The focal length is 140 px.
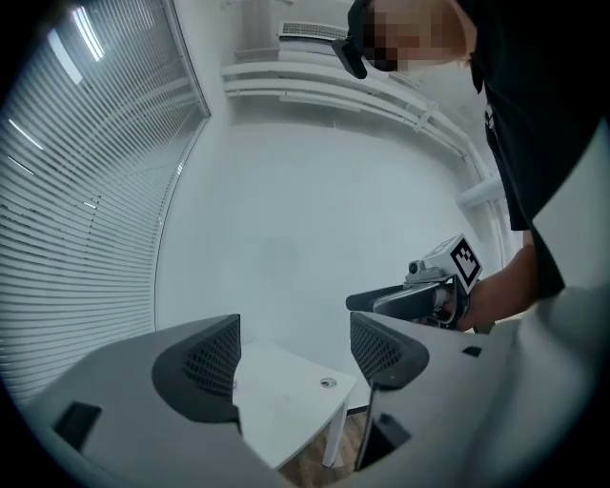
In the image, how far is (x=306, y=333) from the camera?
0.86 metres

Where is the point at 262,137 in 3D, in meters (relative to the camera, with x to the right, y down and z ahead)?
(-0.385, -0.989, 1.126)

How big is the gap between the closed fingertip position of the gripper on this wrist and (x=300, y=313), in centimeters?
87.6

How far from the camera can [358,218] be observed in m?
1.05

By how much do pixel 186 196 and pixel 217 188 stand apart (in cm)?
25.8

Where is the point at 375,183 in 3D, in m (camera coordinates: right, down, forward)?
(0.619, -0.532, 1.127)

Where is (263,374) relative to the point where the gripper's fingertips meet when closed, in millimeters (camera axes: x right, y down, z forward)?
(-190, 530, 391)

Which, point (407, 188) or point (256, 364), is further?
point (407, 188)

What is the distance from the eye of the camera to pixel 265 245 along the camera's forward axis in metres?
0.95

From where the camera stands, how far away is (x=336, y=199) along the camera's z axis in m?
1.06

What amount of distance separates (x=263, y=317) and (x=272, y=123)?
1728 millimetres

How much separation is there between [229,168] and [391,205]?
1.41 metres

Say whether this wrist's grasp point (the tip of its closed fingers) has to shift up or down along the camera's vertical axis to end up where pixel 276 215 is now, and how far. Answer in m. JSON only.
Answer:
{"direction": "up", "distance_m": 0.254}

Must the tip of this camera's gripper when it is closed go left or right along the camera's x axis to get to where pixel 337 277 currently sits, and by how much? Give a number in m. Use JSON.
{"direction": "right", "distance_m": 0.222}

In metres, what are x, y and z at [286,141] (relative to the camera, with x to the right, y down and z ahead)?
(-0.160, -0.930, 1.132)

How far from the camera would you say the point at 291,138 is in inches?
45.06

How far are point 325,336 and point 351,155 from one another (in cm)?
149.8

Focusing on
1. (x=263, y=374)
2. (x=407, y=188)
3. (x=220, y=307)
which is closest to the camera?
(x=263, y=374)

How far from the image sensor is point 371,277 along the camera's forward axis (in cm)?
97.3

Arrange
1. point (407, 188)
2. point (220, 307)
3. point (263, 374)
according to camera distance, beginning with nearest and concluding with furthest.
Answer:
point (263, 374)
point (220, 307)
point (407, 188)

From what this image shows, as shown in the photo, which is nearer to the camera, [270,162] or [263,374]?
[263,374]

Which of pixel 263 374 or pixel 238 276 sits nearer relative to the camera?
pixel 263 374

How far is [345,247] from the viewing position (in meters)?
1.00

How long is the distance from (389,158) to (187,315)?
2.20 m

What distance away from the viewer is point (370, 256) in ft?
3.29

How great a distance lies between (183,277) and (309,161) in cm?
129.3

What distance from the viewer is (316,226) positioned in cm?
100.3
